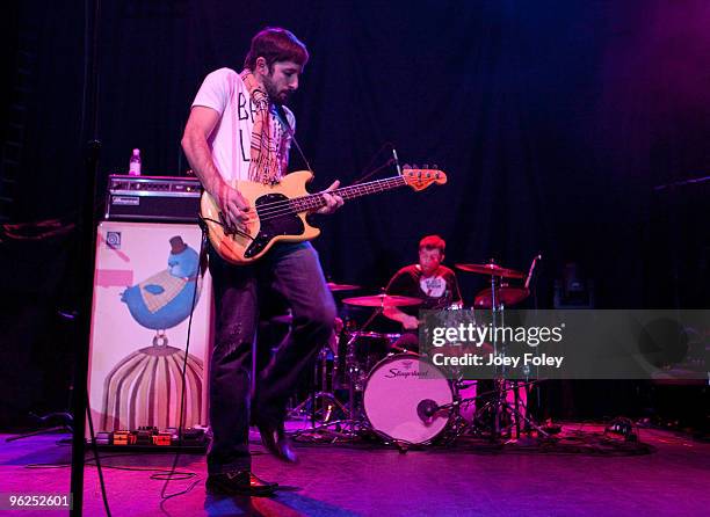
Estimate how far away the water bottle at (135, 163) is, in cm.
523.0
